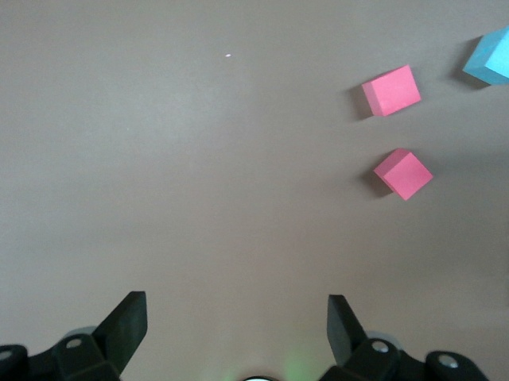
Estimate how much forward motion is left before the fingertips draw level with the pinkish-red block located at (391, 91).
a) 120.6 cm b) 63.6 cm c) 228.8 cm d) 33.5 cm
d) 33.5 cm
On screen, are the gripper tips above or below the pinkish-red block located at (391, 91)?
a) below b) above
a) below
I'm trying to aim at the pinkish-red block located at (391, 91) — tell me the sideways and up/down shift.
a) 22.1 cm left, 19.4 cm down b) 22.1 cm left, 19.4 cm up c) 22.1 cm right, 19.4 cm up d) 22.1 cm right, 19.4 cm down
c) 22.1 cm right, 19.4 cm up
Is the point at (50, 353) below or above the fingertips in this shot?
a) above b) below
b) below
